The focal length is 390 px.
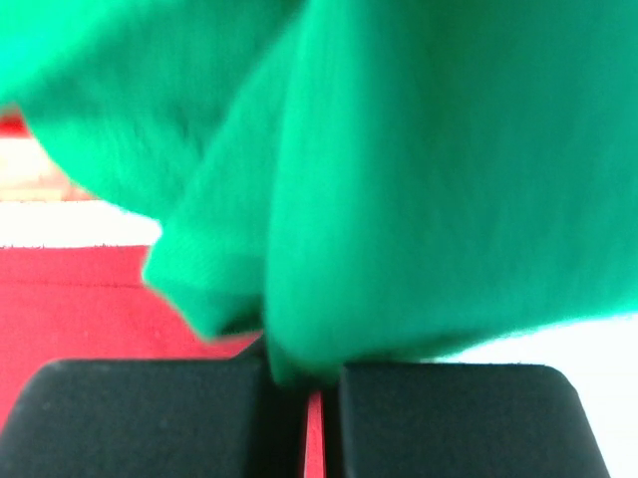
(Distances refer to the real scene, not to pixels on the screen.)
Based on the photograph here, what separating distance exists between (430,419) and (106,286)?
6.19 inches

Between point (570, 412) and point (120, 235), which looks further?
point (120, 235)

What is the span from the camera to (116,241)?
151mm

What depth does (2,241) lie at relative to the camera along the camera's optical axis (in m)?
0.15

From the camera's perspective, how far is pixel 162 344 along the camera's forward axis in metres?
0.16

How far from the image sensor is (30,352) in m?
0.17

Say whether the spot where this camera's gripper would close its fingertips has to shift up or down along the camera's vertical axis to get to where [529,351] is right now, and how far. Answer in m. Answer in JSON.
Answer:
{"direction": "down", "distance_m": 0.025}

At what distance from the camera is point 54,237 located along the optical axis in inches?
6.00

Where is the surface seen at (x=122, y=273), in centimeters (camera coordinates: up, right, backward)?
(-1.2, -7.8, -15.5)

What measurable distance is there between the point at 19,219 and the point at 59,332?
0.160 ft

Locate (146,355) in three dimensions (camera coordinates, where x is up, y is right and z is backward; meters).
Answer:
(-0.047, -0.073, -0.164)

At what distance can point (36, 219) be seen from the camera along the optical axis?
15.1 centimetres

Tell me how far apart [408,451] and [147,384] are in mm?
22

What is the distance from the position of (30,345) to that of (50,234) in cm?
5.2

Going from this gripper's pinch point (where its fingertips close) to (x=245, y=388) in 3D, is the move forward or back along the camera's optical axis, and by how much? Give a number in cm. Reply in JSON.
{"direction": "back", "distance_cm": 11.4}

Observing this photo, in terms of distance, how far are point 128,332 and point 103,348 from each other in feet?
0.05

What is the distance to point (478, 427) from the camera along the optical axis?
0.100ft

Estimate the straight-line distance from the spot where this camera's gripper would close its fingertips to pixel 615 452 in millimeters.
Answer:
150

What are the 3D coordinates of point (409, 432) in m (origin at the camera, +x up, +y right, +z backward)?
(-0.015, 0.007, -0.030)

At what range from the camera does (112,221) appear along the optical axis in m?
0.15

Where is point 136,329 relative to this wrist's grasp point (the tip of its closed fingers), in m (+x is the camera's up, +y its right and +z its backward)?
(-0.016, -0.074, -0.012)

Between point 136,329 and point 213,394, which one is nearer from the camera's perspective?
point 213,394

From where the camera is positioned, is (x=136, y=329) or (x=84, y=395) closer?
(x=84, y=395)

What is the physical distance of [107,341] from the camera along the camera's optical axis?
163 mm
